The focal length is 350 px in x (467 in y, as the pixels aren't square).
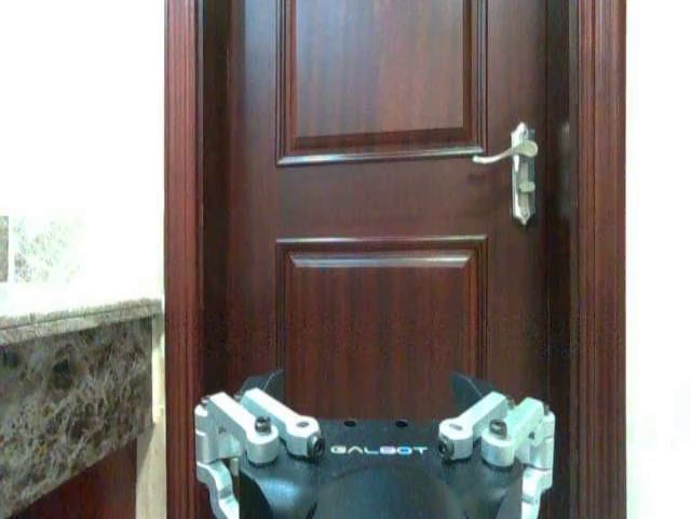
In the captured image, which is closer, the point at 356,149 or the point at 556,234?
the point at 556,234

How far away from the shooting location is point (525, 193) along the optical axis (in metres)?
0.693

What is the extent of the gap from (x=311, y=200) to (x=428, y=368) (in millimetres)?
374

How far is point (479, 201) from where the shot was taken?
0.729m

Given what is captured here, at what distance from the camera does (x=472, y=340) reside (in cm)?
73.1

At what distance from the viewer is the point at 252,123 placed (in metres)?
0.812

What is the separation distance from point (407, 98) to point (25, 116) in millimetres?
859

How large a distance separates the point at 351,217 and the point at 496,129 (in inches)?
13.09

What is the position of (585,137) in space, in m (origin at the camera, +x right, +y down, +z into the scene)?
(0.401, -0.162, 0.592)

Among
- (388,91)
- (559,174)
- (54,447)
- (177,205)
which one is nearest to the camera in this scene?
(54,447)

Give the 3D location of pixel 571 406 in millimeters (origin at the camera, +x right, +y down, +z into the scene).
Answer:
(384, 183, 604)

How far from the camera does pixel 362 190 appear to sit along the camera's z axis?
2.531 feet

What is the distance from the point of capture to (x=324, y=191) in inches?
30.91

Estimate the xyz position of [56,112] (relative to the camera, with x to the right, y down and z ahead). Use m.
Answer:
(-0.656, -0.256, 0.779)

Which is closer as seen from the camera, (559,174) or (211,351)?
(559,174)

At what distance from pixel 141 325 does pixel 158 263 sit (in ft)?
0.325

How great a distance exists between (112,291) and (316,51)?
0.576 m

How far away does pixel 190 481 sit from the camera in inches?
27.57

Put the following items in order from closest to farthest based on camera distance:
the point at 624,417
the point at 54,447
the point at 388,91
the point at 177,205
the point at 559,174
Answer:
the point at 54,447, the point at 624,417, the point at 559,174, the point at 177,205, the point at 388,91

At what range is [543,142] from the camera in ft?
2.307

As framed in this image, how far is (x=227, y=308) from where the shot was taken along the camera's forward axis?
806 millimetres

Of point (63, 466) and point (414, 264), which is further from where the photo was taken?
point (414, 264)

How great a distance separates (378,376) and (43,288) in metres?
0.726
